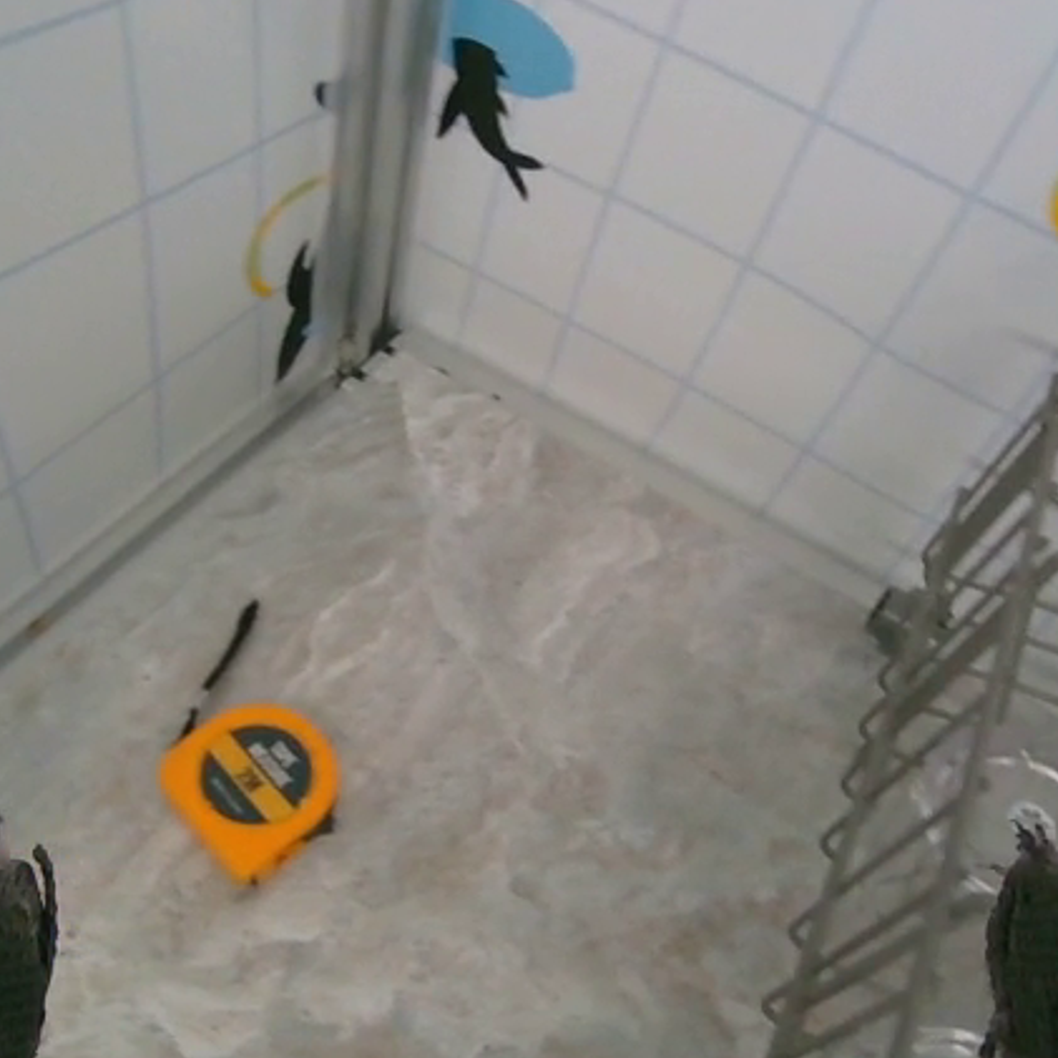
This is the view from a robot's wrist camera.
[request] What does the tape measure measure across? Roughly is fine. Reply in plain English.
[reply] Side to side, the width of the tape measure is about 0.06 metres.
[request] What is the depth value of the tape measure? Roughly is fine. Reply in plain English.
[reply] From the lens, the tape measure is about 0.36 metres away.
